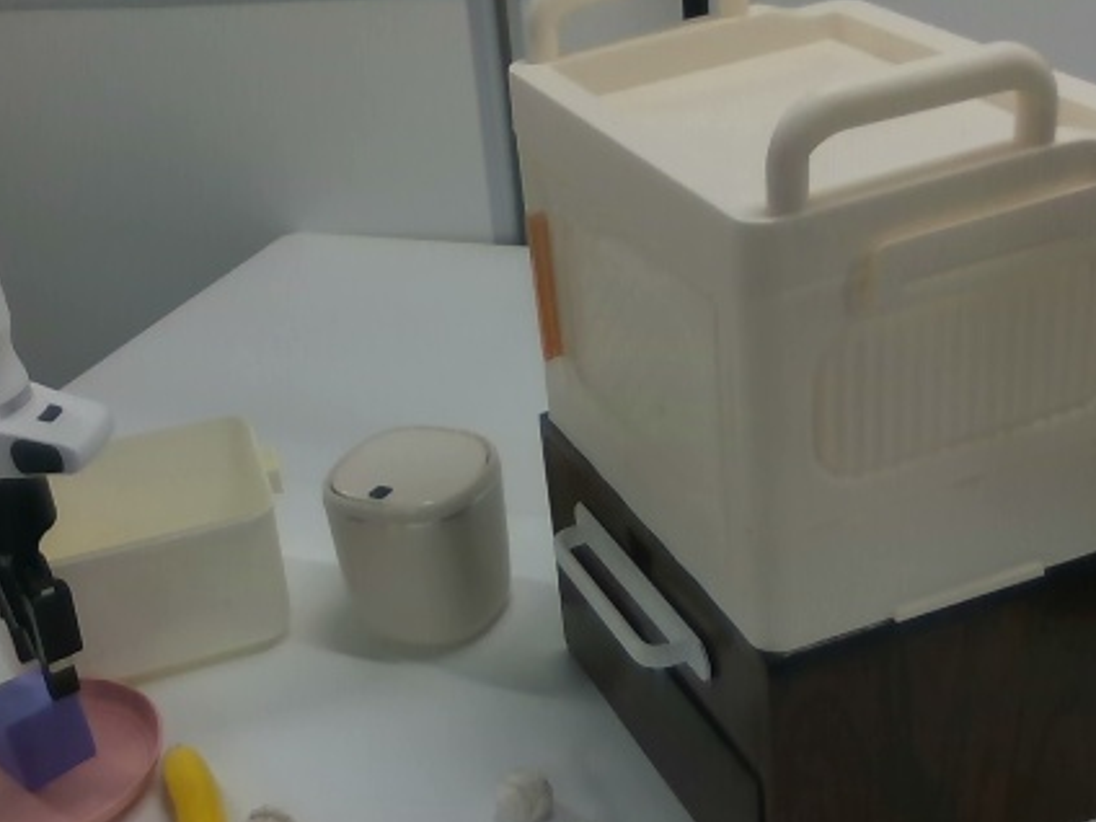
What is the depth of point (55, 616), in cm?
105.2
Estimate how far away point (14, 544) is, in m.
1.040
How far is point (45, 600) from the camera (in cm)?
103.5
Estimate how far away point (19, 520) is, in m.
1.036
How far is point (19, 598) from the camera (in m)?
1.067
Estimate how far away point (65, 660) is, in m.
1.092
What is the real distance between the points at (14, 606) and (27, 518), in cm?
6.8
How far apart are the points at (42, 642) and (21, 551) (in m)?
0.062
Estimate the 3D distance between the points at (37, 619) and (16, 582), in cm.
3.2
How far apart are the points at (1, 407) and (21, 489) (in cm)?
6.2
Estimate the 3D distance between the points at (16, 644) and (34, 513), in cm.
14.2
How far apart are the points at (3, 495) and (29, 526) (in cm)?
3.0
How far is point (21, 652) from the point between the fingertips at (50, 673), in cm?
3.1
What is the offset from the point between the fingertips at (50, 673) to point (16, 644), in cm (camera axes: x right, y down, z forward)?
-2.7, -2.0, 0.8
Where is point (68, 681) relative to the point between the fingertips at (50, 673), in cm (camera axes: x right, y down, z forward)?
2.2, 0.4, -3.5
